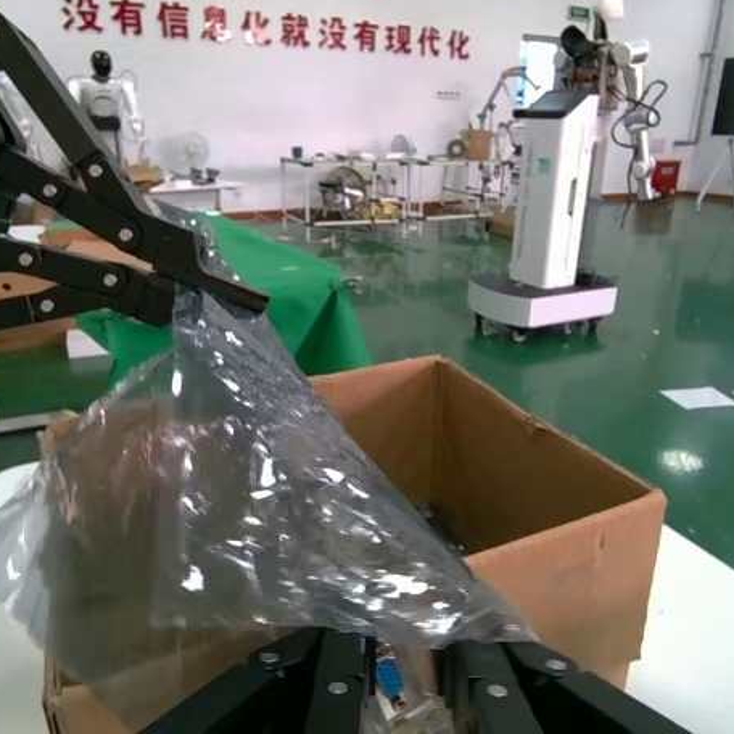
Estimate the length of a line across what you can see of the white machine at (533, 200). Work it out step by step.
True span ≈ 104.9 cm
Endpoints: (524, 110), (546, 326)
Span in the image = √((546 − 524)² + (326 − 110)²) = 217 px
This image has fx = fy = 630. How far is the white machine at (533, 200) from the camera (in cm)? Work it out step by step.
Depth = focal length × true span ÷ span in the image = 630 × 104.9 ÷ 217 = 304.5 cm
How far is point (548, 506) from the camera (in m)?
0.432
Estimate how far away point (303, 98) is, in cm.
605.6
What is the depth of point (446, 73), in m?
6.398
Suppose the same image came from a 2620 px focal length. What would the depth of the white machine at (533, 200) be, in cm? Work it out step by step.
Depth = focal length × true span ÷ span in the image = 2620 × 104.9 ÷ 217 = 1266.5 cm
